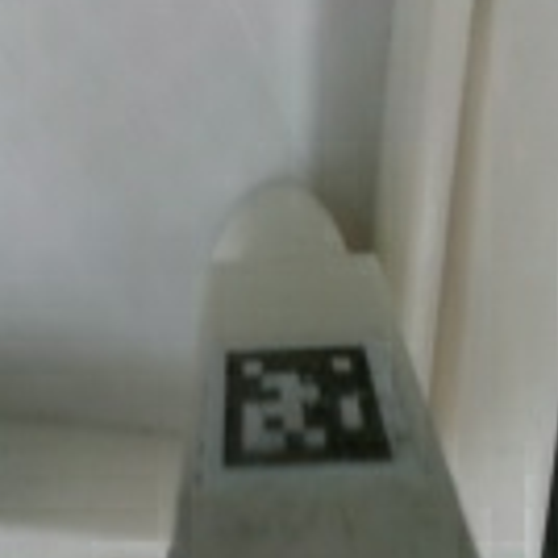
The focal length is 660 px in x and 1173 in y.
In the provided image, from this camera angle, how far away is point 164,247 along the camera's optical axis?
0.140 meters

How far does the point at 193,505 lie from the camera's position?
0.069 meters

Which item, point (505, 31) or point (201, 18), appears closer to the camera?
point (505, 31)

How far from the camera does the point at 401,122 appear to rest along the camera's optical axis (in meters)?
0.128

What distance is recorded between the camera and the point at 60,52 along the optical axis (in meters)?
0.131

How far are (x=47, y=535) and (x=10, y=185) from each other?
4.1cm

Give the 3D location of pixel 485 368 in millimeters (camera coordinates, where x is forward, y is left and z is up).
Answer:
(123, -38, -9)

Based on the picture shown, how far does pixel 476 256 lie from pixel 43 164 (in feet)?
0.282

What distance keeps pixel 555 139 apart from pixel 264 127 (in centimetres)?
5.6

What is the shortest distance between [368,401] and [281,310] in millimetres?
20

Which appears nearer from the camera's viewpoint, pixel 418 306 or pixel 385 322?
pixel 385 322

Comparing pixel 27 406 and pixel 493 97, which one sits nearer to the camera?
pixel 493 97

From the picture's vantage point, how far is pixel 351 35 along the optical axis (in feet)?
0.446

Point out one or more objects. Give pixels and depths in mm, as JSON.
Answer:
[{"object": "leg", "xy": [310, 497], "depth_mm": 70}]

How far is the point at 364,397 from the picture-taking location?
8.2 centimetres

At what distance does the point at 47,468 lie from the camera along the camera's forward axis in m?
0.136

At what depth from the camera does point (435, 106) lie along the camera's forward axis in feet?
0.373

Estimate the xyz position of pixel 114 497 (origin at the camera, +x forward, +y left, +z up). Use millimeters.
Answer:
(133, 33, -25)
